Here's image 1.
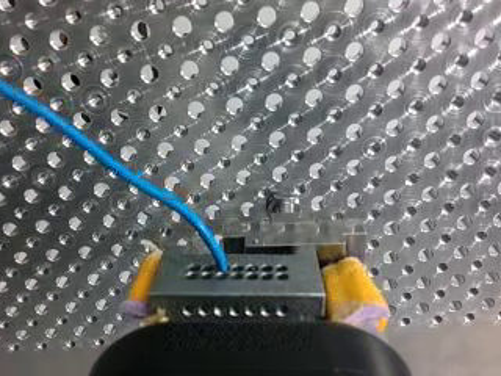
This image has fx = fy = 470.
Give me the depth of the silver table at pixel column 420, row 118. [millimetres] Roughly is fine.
246

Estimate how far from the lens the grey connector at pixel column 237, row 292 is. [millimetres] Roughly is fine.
154

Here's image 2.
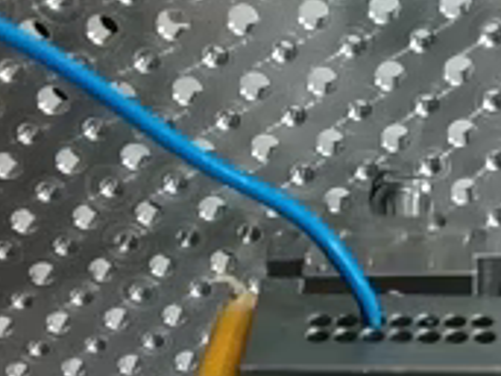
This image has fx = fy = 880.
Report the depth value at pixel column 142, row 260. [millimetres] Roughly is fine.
294

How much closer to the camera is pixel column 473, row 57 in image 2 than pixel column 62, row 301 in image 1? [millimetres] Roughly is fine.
41

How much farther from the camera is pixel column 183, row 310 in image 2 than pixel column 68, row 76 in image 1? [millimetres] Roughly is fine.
64

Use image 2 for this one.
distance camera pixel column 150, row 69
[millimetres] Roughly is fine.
264

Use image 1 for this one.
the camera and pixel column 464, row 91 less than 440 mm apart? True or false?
true

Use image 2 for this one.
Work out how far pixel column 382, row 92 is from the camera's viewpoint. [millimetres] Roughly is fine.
259

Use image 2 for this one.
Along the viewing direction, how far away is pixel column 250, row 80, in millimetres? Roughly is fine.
265

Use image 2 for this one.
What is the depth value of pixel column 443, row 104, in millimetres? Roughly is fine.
259

